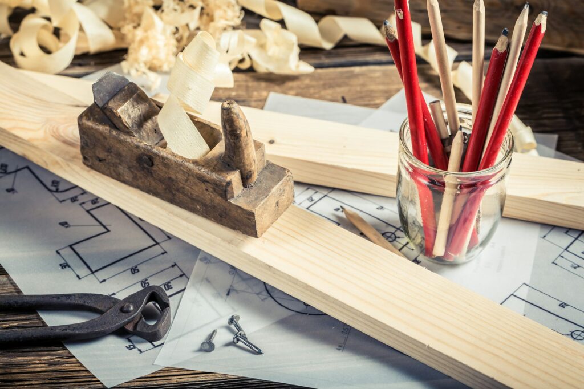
| distance from the surface at [555, 97] to the blueprint paper at [316, 332] | 353 millimetres |
| lens-to-unpainted wooden pencil at [369, 231] distance | 724 millimetres |
| estimated depth of the red pencil at [502, 129] | 636 millimetres |
